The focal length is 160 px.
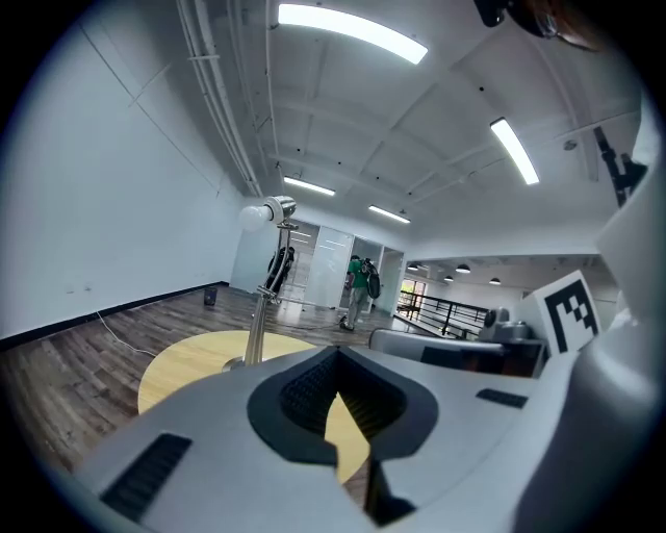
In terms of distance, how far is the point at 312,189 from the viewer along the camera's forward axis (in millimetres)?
4711

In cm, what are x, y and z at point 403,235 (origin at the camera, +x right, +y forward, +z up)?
(249.3, 548.4, 118.5)

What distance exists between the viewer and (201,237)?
262.5 cm

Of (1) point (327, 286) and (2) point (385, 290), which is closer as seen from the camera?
(1) point (327, 286)

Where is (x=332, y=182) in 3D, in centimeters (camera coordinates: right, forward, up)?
(-9.7, 441.4, 258.0)

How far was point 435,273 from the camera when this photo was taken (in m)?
5.988

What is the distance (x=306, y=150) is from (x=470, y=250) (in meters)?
4.873

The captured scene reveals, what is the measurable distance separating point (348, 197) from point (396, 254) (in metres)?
2.737

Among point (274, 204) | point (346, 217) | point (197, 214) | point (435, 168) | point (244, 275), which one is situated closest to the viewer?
point (274, 204)

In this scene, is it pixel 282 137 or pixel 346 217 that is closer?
pixel 282 137

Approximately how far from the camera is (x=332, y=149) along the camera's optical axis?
3.271 m

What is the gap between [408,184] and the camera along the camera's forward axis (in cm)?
383.5

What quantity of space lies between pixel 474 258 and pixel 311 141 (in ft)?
16.304

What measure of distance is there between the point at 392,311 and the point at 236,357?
555.7 centimetres

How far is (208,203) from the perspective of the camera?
2.584m

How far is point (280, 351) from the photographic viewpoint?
0.541m

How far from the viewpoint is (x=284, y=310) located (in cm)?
344.4

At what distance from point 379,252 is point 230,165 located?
199.05 inches

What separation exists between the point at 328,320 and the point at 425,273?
4520 millimetres

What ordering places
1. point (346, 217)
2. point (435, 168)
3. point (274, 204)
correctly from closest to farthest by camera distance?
point (274, 204) → point (435, 168) → point (346, 217)

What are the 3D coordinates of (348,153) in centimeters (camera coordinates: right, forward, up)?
(30.0, 331.0, 277.0)

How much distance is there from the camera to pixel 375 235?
205.88 inches

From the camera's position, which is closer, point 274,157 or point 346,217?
point 274,157
